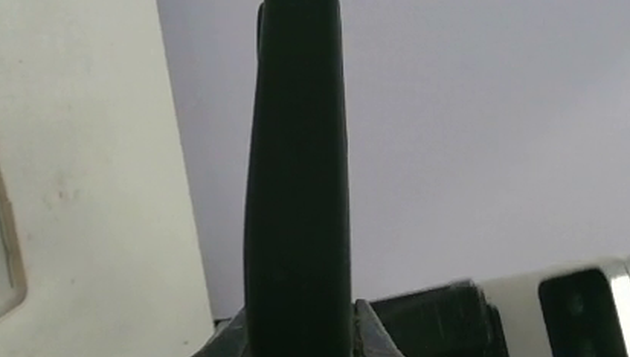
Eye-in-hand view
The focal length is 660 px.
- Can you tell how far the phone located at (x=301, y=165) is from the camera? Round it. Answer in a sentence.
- That's 0.08 m.
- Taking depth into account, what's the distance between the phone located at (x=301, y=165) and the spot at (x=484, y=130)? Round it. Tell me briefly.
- About 0.71 m apart.
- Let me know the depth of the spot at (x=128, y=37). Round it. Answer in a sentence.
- It's 0.67 m away.
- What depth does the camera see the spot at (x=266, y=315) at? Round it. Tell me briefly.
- 0.08 m, roughly.
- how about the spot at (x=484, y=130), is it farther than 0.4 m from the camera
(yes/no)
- Yes
